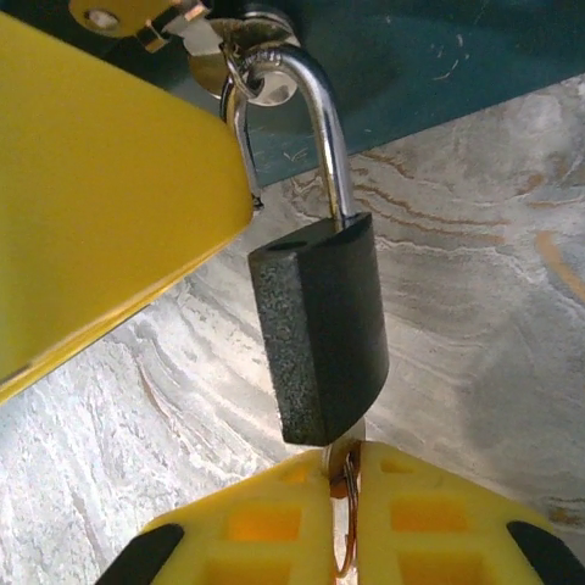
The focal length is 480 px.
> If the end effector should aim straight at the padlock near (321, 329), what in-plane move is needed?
Left: 4 millimetres / up: 38 millimetres
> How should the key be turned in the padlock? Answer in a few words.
Gently, without forcing or bending it.
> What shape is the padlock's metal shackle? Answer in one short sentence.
The shackle is shaped like a U.
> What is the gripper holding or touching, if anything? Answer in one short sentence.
The gripper is holding a key with a metal ring on it.
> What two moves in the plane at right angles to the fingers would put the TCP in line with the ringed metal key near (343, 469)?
Left: 1 millimetre / up: 8 millimetres
